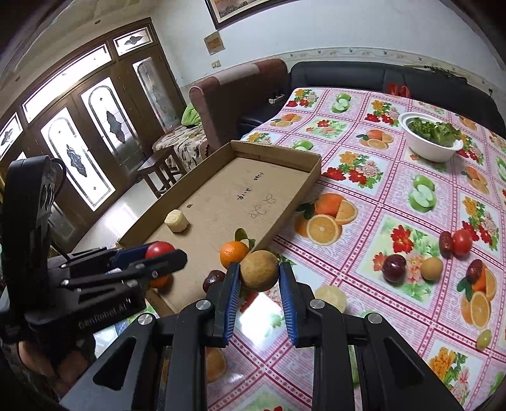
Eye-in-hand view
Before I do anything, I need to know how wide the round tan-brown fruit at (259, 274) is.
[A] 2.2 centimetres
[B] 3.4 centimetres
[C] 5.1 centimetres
A
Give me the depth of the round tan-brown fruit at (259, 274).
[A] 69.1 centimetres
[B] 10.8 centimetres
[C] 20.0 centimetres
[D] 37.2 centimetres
B
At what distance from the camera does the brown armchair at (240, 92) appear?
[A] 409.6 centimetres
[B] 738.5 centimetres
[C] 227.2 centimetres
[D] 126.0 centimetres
D
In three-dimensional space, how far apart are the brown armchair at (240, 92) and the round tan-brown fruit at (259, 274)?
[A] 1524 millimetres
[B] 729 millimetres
A
